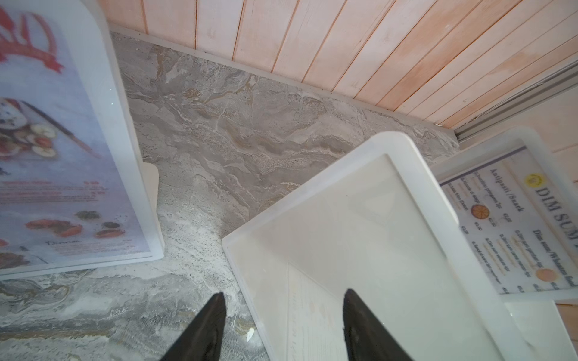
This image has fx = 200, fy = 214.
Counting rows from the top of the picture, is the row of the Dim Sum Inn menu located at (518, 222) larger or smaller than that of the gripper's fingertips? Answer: Smaller
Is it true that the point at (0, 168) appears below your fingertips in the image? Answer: No
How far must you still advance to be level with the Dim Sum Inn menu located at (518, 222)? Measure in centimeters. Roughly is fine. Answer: 10 cm
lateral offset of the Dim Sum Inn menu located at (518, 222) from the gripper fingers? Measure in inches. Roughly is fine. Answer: Right by 9 in
